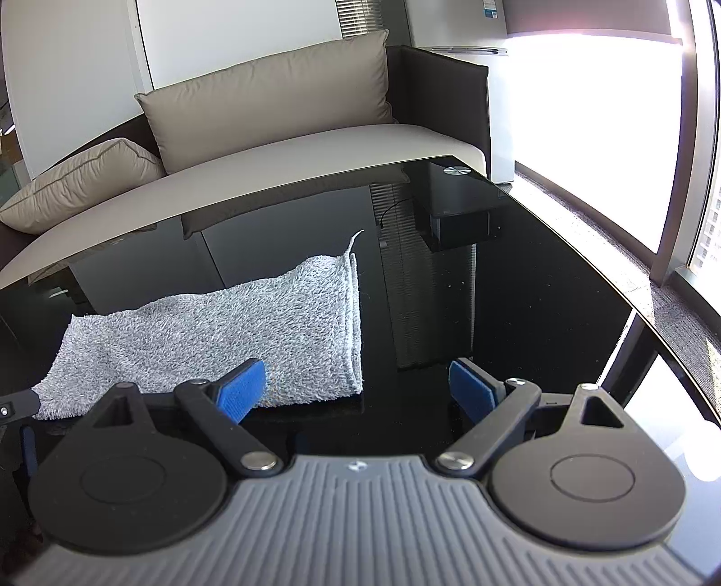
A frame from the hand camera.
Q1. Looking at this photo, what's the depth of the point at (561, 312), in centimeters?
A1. approximately 19.3 cm

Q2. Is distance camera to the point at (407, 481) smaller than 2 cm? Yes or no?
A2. no

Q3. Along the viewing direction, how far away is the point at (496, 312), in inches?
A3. approximately 8.1 in

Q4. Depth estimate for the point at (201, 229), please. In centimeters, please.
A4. approximately 41.4 cm

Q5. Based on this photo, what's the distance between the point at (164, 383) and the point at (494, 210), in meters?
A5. approximately 0.330 m

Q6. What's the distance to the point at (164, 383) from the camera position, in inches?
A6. approximately 7.6 in

